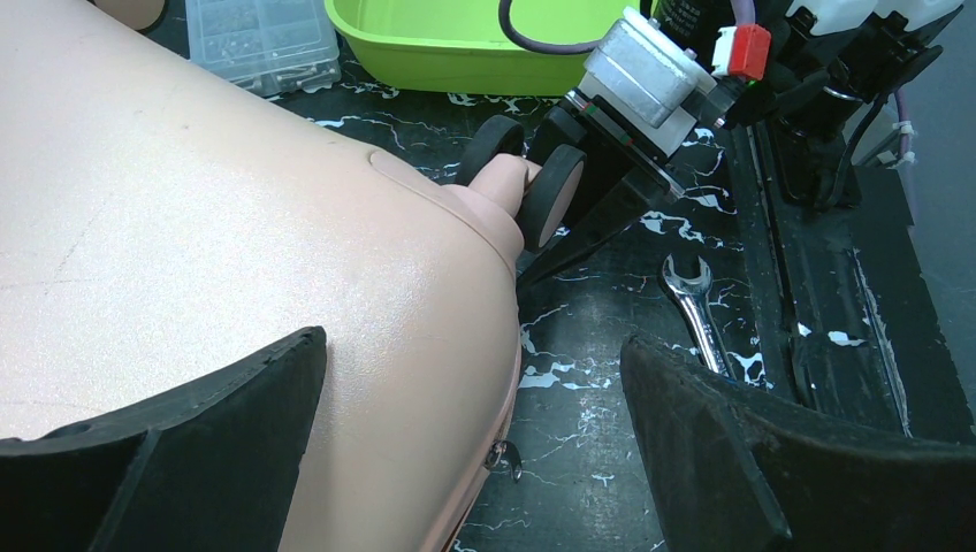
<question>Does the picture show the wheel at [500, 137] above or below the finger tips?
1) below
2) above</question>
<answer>2</answer>
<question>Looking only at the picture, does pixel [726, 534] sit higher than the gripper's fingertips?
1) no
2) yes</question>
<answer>1</answer>
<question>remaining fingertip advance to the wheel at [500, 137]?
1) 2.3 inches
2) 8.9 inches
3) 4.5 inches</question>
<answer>3</answer>
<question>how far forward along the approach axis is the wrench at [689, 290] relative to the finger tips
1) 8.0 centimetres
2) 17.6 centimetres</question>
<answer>2</answer>
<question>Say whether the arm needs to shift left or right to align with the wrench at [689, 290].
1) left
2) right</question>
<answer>2</answer>
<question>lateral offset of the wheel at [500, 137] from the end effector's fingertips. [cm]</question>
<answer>1.2 centimetres to the right</answer>
